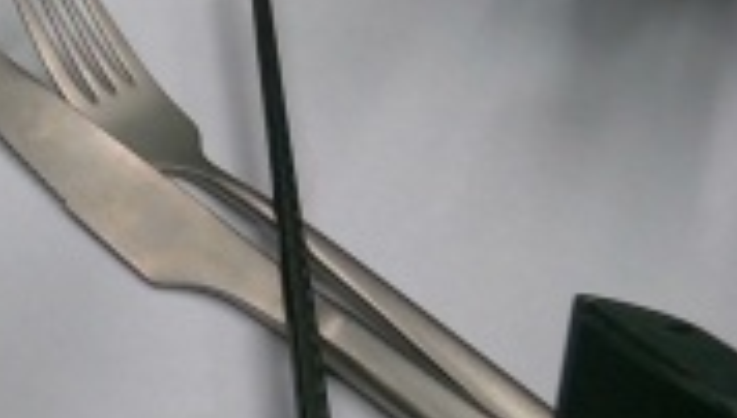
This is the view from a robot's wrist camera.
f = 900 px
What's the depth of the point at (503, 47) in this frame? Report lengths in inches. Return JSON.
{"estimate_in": 10.5}

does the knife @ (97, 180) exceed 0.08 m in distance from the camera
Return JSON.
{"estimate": true}

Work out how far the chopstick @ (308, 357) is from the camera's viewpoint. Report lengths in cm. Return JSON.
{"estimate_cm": 16.5}

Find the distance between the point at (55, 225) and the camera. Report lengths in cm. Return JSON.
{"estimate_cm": 17.7}

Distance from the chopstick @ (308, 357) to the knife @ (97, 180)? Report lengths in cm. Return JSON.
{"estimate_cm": 6.1}

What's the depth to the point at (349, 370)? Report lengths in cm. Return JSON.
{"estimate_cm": 16.8}

